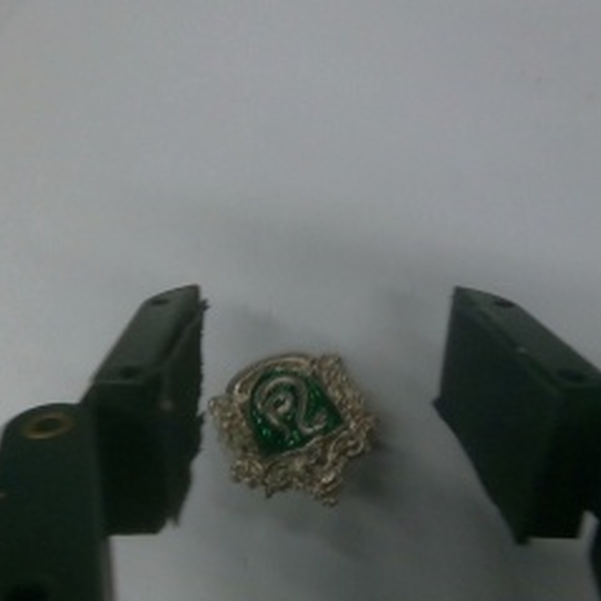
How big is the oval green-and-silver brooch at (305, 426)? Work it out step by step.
Actual span ≈ 3.6 cm
Edges: (212, 410), (370, 437)
Span in pixels = sqrt((370 - 212)^2 + (437 - 410)^2) = 160 px
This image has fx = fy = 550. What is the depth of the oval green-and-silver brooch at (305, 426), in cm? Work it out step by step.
Depth = focal length * actual span / span in pixels = 550 * 3.6 / 160 = 12.4 cm
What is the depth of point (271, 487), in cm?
11.8
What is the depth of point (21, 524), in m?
0.05
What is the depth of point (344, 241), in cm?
14.8
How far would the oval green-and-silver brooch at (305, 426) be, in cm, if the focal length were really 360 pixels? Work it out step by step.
Depth = focal length * actual span / span in pixels = 360 * 3.6 / 160 = 8.1 cm
